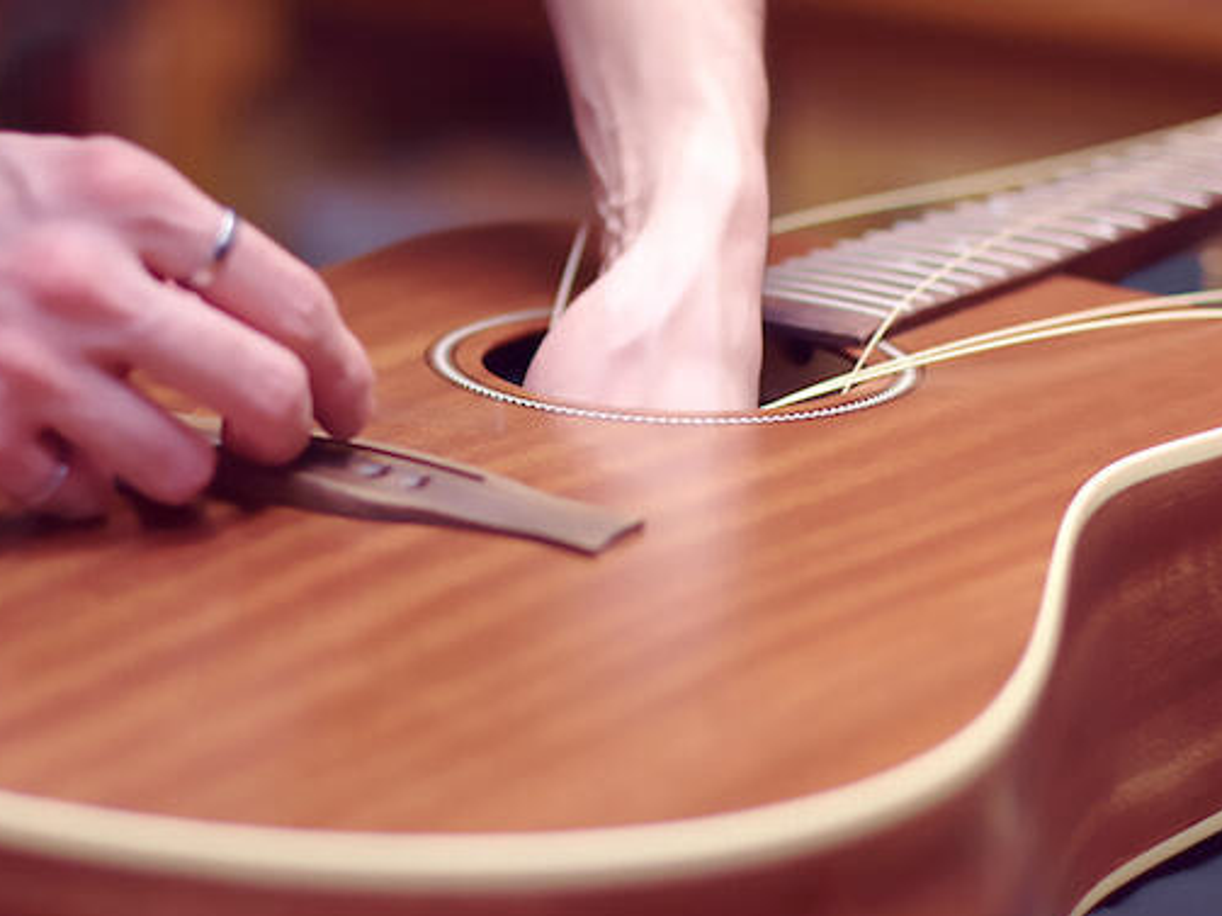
**Question:** Length of the guitar soundhole at (x=521, y=338) (longest side)?
**Answer:** 11.8 cm

**Question:** How far back from the lens is the guitar soundhole at (x=521, y=338)?
**Answer:** 65.5 cm

